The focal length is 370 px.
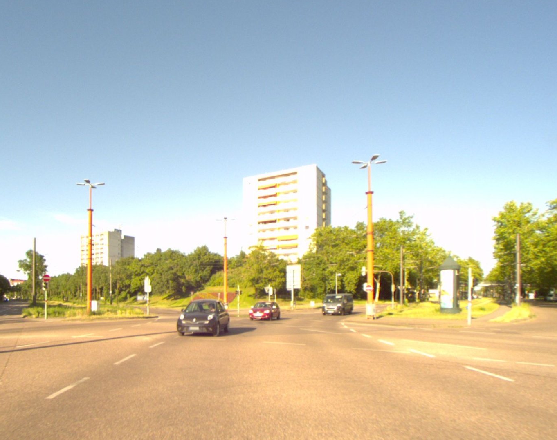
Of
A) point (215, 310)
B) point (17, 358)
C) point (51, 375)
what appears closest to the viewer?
point (51, 375)

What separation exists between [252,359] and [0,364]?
6745mm

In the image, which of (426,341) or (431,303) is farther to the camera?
(431,303)

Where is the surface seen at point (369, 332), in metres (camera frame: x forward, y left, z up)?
(21.98, -5.04, -6.46)

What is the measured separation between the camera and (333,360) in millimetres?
10515

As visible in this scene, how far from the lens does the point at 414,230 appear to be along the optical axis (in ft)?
193

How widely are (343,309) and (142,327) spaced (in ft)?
78.4

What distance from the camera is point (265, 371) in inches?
328

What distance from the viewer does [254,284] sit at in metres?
71.8

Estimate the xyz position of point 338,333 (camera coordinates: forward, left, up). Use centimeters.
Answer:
(2079, -317, -622)

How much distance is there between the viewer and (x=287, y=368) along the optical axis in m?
8.94

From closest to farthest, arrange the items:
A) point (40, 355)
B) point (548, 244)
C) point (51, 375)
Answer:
point (51, 375) < point (40, 355) < point (548, 244)

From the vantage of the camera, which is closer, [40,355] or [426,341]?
[40,355]

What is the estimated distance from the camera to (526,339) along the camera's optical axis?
19.8 m

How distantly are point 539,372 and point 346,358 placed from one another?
4404 mm

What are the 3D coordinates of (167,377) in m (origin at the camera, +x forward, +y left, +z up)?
(6.93, 2.26, -3.18)

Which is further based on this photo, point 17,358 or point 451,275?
point 451,275

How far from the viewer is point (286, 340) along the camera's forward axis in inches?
613

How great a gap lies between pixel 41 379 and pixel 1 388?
86 cm

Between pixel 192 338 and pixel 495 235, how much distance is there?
57.5m

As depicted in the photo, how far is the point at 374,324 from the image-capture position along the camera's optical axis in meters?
29.9

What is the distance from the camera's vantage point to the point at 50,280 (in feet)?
84.1

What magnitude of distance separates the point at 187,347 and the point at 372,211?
926 inches
